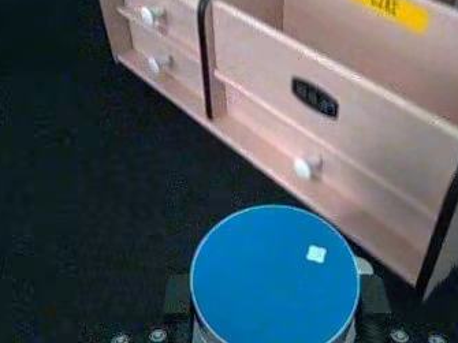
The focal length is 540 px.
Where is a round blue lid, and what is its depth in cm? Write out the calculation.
Location: (275, 276)
Edge pixels: (190, 282), (358, 282)
Span in the image = 358 - 190 = 168 px
Physical span: about 4.6 cm
Depth = focal length * physical span / span in the image = 540 * 4.6 / 168 = 14.8 cm
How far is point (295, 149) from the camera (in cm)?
30.5
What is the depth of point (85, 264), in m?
0.28
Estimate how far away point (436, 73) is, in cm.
27.2
